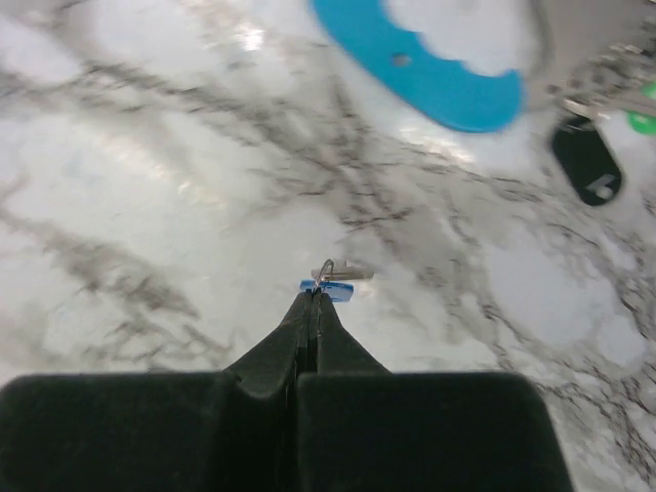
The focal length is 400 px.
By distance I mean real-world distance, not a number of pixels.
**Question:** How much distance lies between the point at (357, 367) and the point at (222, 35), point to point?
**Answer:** 7.1 inches.

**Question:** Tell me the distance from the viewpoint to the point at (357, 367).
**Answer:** 3.2 inches.

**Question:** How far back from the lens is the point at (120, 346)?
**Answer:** 9.9 inches.

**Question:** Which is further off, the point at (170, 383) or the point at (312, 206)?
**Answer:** The point at (312, 206).

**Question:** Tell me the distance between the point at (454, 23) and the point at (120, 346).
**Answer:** 10.3 inches.

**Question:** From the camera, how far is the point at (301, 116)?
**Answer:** 8.0 inches.

